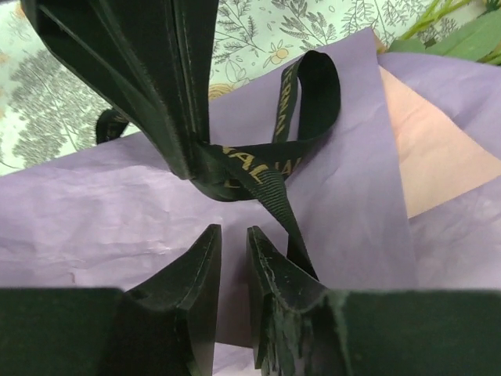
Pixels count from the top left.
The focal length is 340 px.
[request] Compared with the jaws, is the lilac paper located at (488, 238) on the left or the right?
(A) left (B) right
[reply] (B)
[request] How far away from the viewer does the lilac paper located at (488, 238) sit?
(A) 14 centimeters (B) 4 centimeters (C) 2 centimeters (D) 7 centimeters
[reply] (A)
